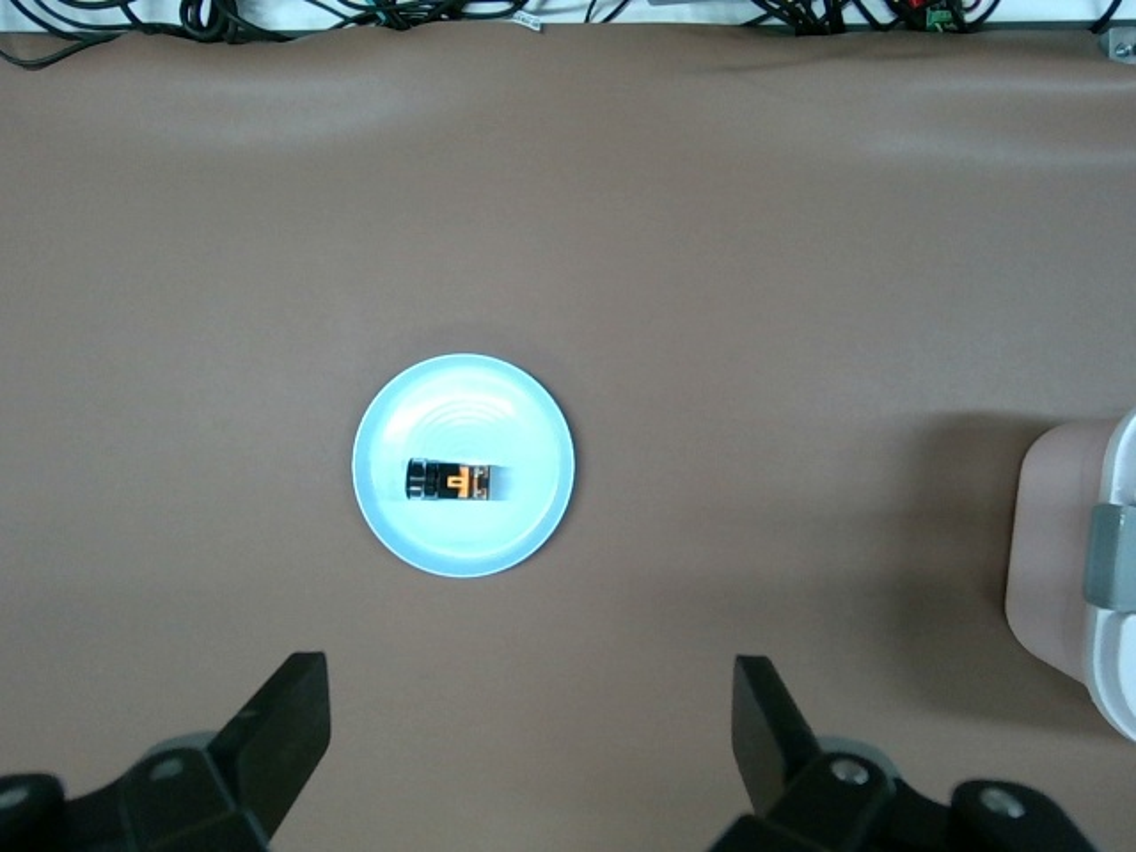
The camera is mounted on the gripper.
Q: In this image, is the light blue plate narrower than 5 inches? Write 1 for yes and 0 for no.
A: 0
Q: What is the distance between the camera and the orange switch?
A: Roughly 21.8 inches from the viewpoint.
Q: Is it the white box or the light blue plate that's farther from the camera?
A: The light blue plate sits farther back.
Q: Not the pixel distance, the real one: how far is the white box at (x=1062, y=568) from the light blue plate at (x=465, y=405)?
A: They're about 18.2 inches apart.
